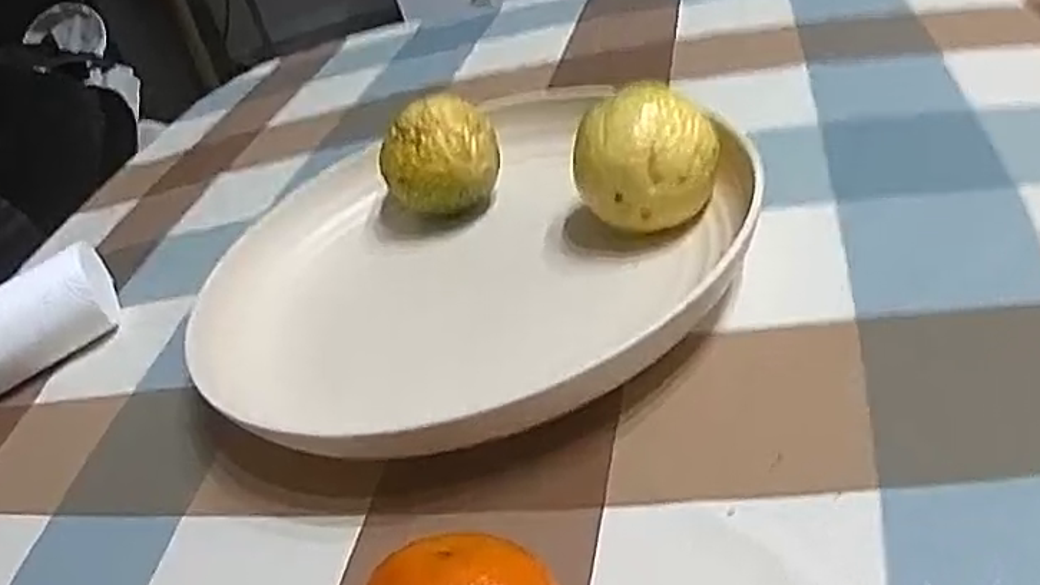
1. If some code reports x(the white paper roll) > x(the yellow-green fruit located at (x=642, y=149)) for this photo, which way across the image, left or right, does its x-axis run?
left
2. Compared with the white paper roll, does the yellow-green fruit located at (x=642, y=149) have more room between it and the photo's top edge?
no
3. When swapping the yellow-green fruit located at (x=642, y=149) and the white paper roll, which object travels toward the left of the frame: the white paper roll or the yellow-green fruit located at (x=642, y=149)?
the yellow-green fruit
